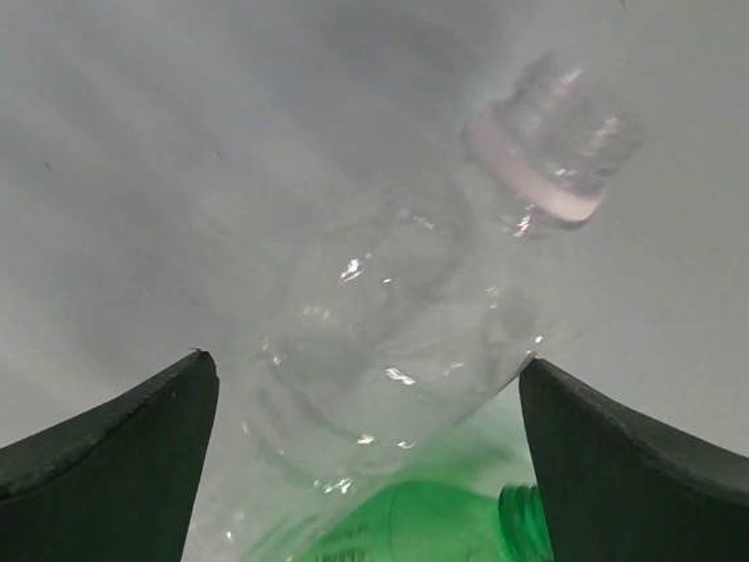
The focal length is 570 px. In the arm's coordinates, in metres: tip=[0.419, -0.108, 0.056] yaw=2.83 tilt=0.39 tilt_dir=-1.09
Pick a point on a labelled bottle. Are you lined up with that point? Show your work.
Labelled bottle: pixel (412, 312)
Where the gripper would land: (403, 277)
Gap right in the image ≈ 0.004 m
Gap up in the image ≈ -0.012 m
Image right, in the arm's axes = (cos(yaw), sin(yaw)) = (cos(2.83), sin(2.83)) = (-0.952, 0.307)
Image up, in the arm's axes = (-sin(yaw), cos(yaw)) = (-0.307, -0.952)
Move = gap right × image right + gap up × image up = 0.004 × (-0.952, 0.307) + (-0.012) × (-0.307, -0.952) = (0.000, 0.013) m
New position = tip + move = (0.419, -0.108) + (0.000, 0.013) = (0.419, -0.095) m
Length of the move = √(0.000² + 0.013²) = 0.013 m
Lined up (within 0.02 m)? 0.013 < 0.02, so yes
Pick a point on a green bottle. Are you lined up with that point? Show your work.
Green bottle: pixel (428, 556)
Where the gripper would land: (403, 277)
Gap right in the image ≈ 0.022 m
Gap up in the image ≈ -0.093 m
Image right, in the arm's axes = (cos(yaw), sin(yaw)) = (cos(2.83), sin(2.83)) = (-0.952, 0.307)
Image up, in the arm's axes = (-sin(yaw), cos(yaw)) = (-0.307, -0.952)
Move = gap right × image right + gap up × image up = 0.022 × (-0.952, 0.307) + (-0.093) × (-0.307, -0.952) = (0.008, 0.095) m
New position = tip + move = (0.419, -0.108) + (0.008, 0.095) = (0.427, -0.013) m
Length of the move = √(0.008² + 0.095²) = 0.095 m
Lined up (within 0.02 m)? 0.095 ≥ 0.02, so no
